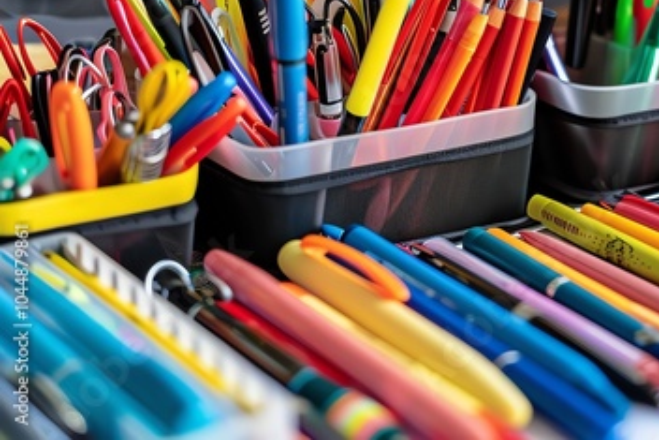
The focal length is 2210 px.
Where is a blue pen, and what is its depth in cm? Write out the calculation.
Location: (483, 311)
Edge pixels: (322, 225), (626, 405)
Apparent size = √((626 − 322)² + (405 − 225)²) = 353 px
True size ≈ 12.6 cm
Depth = focal length × true size ÷ apparent size = 2210 × 12.6 ÷ 353 = 78.9 cm
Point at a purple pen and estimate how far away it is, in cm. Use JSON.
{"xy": [570, 328], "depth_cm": 78.8}
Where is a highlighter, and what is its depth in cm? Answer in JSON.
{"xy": [377, 57], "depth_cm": 84.8}
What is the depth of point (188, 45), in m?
0.856
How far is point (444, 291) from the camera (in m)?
0.810
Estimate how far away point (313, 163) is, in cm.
85.6
